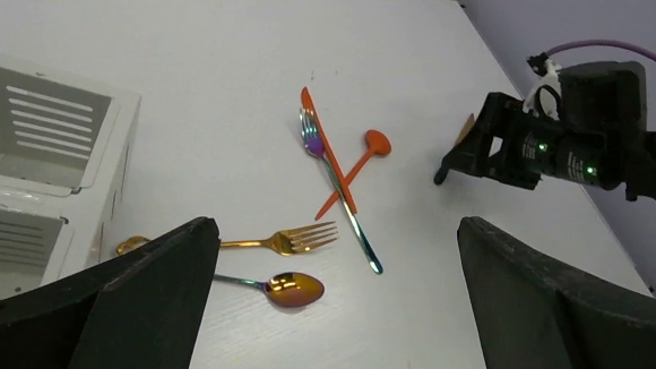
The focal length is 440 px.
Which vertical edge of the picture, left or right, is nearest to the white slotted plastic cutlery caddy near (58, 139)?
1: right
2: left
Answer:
2
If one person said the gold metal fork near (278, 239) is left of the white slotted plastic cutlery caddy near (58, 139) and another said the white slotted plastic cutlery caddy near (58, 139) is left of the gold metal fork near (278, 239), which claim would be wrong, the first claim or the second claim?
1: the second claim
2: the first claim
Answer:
2
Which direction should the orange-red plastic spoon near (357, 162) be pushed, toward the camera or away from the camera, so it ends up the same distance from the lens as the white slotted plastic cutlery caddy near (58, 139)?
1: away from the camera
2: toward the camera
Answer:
2
